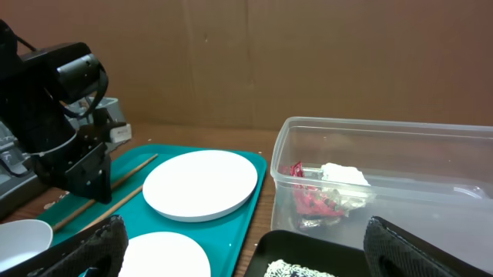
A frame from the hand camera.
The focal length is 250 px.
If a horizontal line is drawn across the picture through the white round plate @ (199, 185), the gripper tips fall below it.
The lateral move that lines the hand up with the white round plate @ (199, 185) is 0.077 m to the left.
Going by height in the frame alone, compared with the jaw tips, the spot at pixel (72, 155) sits higher.
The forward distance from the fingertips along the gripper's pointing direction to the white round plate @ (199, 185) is 0.275 m.
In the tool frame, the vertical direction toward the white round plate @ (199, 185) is down.
